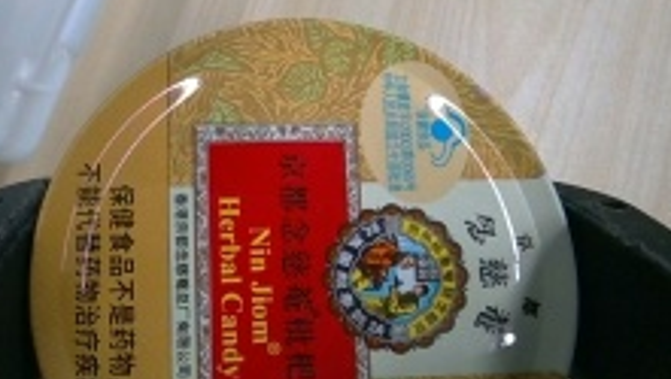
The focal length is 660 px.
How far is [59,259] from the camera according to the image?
7.6cm

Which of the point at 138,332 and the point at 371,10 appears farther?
the point at 371,10

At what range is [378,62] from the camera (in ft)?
0.277

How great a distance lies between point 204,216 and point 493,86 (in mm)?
137

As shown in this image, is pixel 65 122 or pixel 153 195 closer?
pixel 153 195

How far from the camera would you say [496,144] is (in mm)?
86

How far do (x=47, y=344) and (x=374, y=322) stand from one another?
39 millimetres

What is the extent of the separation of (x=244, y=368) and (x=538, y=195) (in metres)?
0.042

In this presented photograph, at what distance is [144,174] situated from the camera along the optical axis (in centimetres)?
7.8

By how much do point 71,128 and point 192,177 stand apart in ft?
0.351

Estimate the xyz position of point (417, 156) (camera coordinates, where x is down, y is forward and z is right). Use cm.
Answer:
(-0.4, 8.4, 1.0)

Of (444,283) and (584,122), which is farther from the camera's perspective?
(584,122)

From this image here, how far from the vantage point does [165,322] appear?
0.251ft

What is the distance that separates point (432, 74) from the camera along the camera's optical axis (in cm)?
8.6

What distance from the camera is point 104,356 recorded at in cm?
7.5

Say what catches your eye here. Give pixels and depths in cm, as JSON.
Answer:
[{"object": "candy tin", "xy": [305, 277], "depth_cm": 8.0}]

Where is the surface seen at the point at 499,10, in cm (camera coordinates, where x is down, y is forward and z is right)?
(-5.3, 20.3, 4.7)

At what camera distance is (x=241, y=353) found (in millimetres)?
77
